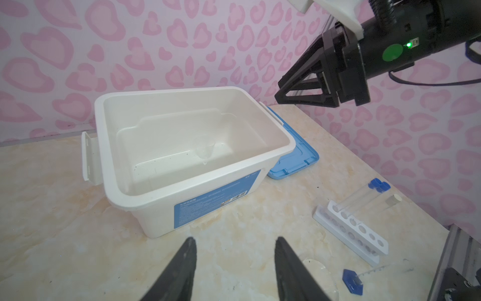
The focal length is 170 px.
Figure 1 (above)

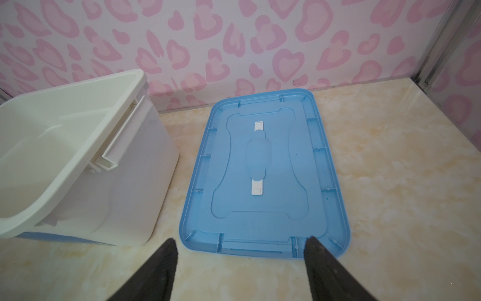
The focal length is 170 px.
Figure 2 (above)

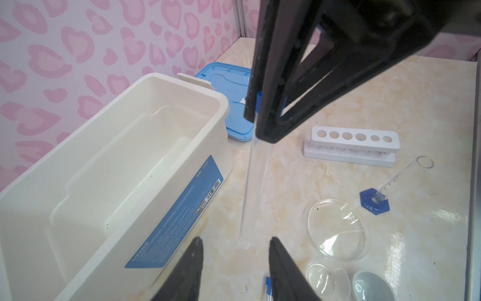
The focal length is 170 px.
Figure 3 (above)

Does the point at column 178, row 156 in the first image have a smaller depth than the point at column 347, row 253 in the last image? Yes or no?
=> no
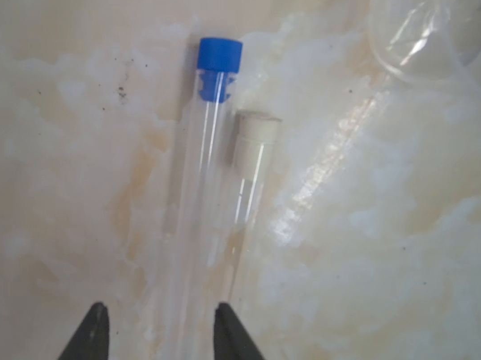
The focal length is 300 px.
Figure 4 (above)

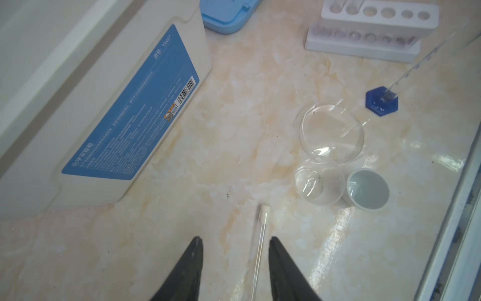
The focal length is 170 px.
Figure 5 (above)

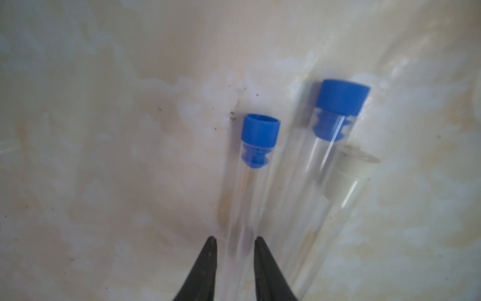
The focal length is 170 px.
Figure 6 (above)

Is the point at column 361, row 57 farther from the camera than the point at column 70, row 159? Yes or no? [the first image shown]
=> no
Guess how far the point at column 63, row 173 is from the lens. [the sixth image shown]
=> 107 millimeters
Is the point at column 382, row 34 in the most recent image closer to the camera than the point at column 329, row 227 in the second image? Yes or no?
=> yes
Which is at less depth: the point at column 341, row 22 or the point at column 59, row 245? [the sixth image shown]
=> the point at column 341, row 22
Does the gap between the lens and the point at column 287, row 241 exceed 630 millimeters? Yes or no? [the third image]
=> no
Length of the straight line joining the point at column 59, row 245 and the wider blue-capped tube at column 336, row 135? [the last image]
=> 205 millimeters
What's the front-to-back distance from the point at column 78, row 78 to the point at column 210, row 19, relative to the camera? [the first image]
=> 73 millimeters
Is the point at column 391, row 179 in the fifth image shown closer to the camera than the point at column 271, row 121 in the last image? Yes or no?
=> no
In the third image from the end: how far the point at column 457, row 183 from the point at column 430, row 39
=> 52 millimeters
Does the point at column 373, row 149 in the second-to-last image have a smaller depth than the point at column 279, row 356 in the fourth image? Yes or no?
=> no
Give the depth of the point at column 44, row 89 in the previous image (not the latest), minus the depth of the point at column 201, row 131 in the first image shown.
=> -358 millimeters
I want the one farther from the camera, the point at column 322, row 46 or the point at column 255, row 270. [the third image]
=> the point at column 255, row 270
